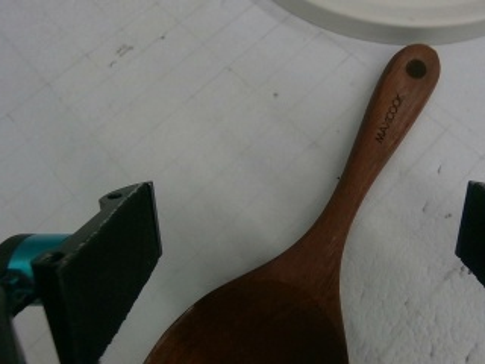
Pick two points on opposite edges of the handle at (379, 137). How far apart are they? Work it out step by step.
Physical span ≈ 1.7 cm
Opposite edges: (361, 126), (396, 147)
Apparent span = √((396 − 361)² + (147 − 126)²) = 41 px
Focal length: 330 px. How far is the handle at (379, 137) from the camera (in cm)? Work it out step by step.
Depth = focal length × physical span ÷ apparent span = 330 × 1.7 ÷ 41 = 13.7 cm
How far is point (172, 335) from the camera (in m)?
0.12
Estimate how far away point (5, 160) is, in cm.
15.1
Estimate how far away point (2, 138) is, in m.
0.15
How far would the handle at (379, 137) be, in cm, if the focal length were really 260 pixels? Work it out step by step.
Depth = focal length × physical span ÷ apparent span = 260 × 1.7 ÷ 41 = 10.8 cm
